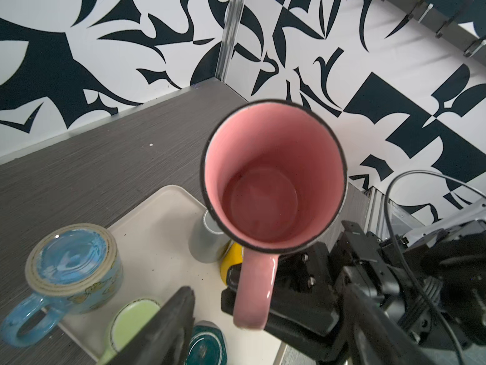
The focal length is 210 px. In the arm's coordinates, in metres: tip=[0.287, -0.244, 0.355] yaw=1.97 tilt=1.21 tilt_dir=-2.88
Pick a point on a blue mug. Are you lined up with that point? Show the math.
Blue mug: pixel (73, 259)
Where the gripper would land if lowered straight down: (251, 311)
Gap right in the image ≈ -0.169 m
Gap up in the image ≈ 0.077 m
Image right, in the arm's axes = (cos(yaw), sin(yaw)) = (cos(1.97), sin(1.97)) = (-0.389, 0.921)
Image up, in the arm's axes = (-sin(yaw), cos(yaw)) = (-0.921, -0.389)
Move = gap right × image right + gap up × image up = -0.169 × (-0.389, 0.921) + 0.077 × (-0.921, -0.389) = (-0.005, -0.186) m
New position = tip + move = (0.287, -0.244) + (-0.005, -0.186) = (0.282, -0.430) m
Distance to move = √((-0.005)² + (-0.186)²) = 0.186 m
Lined up (within 0.02 m)? 0.186 ≥ 0.02, so no
